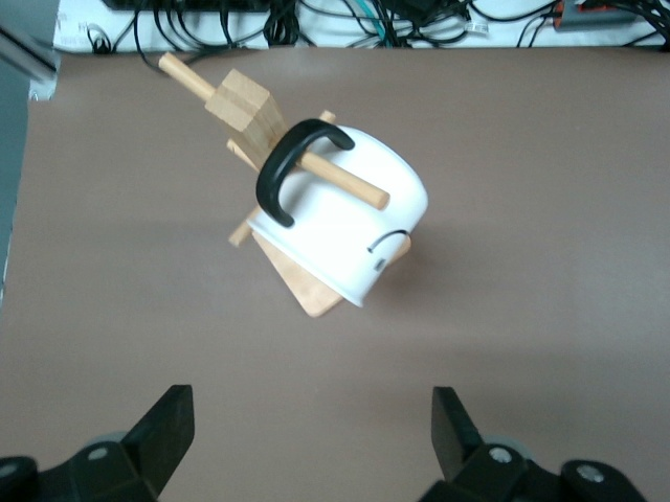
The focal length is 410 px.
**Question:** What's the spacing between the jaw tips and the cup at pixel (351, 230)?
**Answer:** 107 millimeters

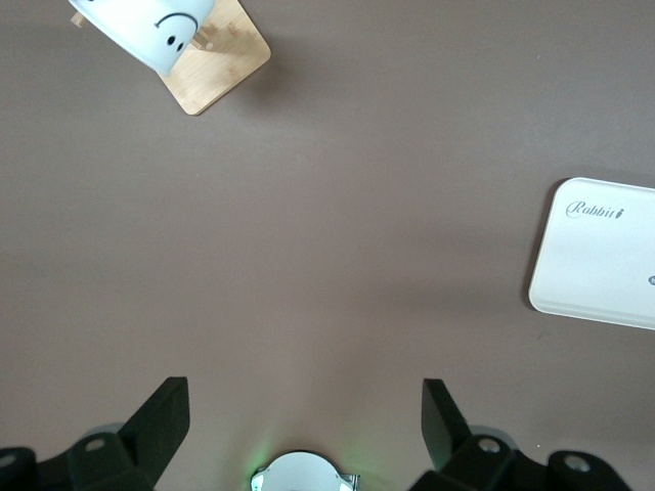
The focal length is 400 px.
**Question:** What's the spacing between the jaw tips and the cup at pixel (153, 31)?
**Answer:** 331 millimeters

